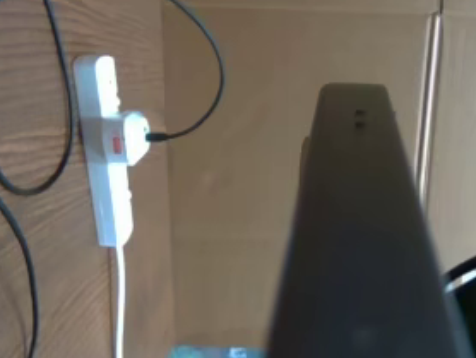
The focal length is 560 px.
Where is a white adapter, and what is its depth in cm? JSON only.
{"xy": [113, 129], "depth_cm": 56.4}
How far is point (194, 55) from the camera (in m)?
0.914
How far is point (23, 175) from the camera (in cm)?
45.8
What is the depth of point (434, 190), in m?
0.976
